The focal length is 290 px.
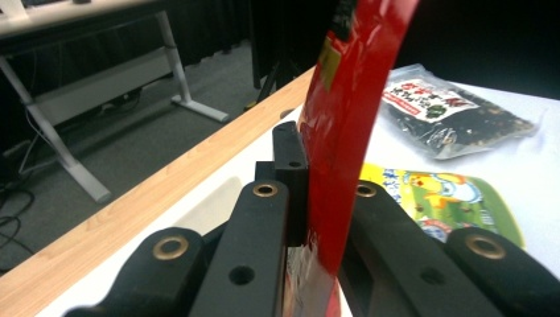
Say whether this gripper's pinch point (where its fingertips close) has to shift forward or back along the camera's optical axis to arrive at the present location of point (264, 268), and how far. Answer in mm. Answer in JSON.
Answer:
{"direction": "back", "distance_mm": 55}

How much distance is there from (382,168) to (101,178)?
139.4cm

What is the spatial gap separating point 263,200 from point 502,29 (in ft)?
2.179

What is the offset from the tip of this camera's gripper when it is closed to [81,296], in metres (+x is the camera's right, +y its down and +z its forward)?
(-0.194, 0.136, 0.163)

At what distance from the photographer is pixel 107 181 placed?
4.376 ft

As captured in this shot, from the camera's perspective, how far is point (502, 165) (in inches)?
14.47

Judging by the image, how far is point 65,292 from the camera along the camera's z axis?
0.900ft

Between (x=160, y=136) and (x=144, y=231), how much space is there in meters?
1.384

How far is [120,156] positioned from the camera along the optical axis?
4.845ft

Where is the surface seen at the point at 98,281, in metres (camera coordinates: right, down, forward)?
(-0.180, 0.122, 0.281)

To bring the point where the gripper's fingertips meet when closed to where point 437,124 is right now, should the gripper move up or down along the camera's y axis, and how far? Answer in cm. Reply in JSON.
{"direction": "up", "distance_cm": 4.2}

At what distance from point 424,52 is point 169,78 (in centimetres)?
202.1

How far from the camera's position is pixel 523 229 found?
0.296 metres

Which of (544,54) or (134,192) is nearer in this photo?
(134,192)

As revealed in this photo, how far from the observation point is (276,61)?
5.211ft

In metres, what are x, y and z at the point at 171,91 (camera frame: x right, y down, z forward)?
(-0.776, -0.476, 2.035)

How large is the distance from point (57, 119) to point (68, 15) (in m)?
0.539

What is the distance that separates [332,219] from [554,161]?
457 millimetres

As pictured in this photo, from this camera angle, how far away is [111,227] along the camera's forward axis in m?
0.352

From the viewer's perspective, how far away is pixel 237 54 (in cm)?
251.5

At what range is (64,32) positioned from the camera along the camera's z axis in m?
1.006

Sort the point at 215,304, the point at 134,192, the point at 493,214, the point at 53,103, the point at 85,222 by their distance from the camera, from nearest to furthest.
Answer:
the point at 215,304 < the point at 493,214 < the point at 85,222 < the point at 134,192 < the point at 53,103

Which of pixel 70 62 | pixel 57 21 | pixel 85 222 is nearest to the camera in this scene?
pixel 85 222

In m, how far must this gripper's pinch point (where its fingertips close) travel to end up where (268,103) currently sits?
0.470

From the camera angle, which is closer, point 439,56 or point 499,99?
point 499,99

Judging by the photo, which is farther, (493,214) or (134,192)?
(134,192)

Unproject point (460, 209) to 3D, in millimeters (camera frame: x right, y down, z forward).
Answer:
(183, 52, 290)
